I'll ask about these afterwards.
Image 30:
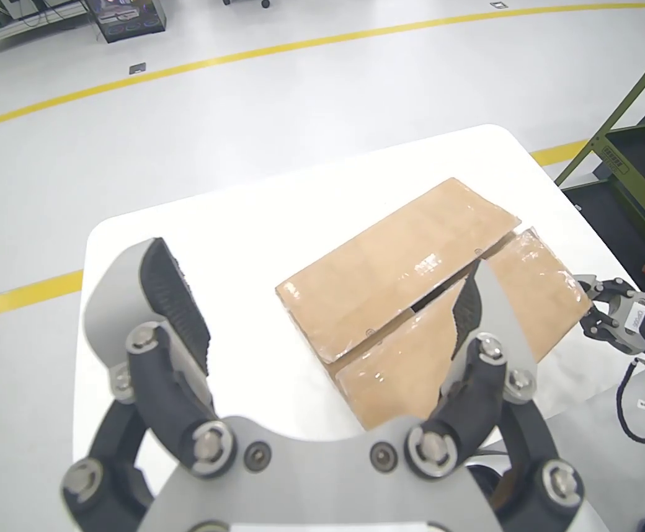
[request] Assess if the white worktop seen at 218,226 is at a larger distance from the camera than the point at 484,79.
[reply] No
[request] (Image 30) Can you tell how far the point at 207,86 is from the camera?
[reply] 1811 mm
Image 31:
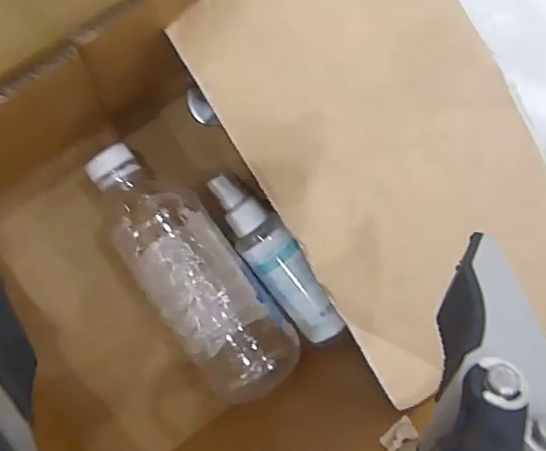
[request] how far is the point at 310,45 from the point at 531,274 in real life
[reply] 150 mm
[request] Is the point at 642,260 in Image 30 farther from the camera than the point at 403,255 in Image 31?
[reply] Yes
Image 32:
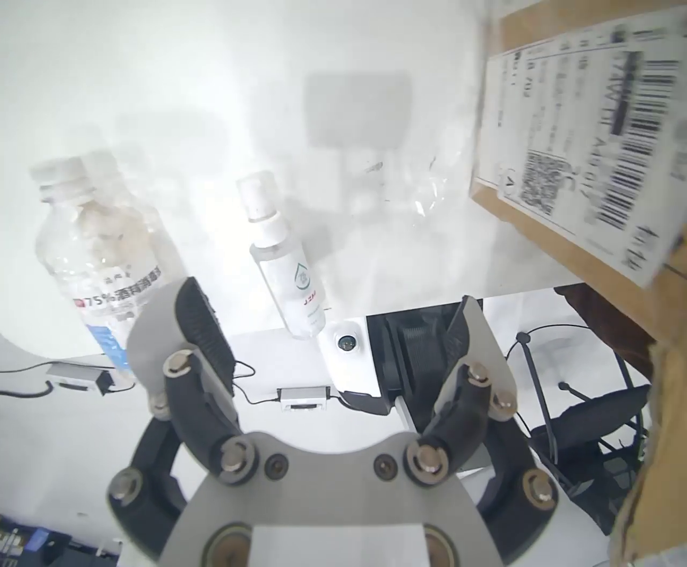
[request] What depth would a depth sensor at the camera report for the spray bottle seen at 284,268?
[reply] 196 mm
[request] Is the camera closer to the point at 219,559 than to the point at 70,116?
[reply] Yes
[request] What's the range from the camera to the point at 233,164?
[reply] 185 mm
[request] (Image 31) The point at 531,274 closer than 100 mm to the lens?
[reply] No
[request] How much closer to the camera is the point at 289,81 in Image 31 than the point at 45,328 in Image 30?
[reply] 904 mm
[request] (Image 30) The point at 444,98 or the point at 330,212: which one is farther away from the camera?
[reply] The point at 444,98
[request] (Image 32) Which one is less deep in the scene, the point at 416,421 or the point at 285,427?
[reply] The point at 416,421
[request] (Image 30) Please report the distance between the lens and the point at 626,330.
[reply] 334 mm
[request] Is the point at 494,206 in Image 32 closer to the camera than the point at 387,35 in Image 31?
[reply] Yes
